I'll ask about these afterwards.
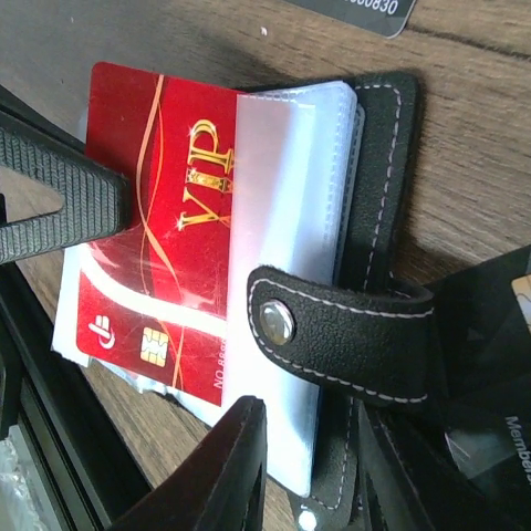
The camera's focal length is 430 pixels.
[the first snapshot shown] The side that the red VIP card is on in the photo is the left.
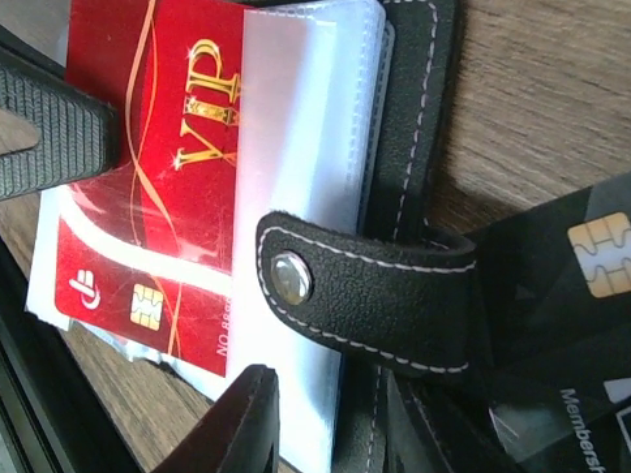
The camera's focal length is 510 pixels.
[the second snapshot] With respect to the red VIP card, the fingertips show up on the right side of the frame.
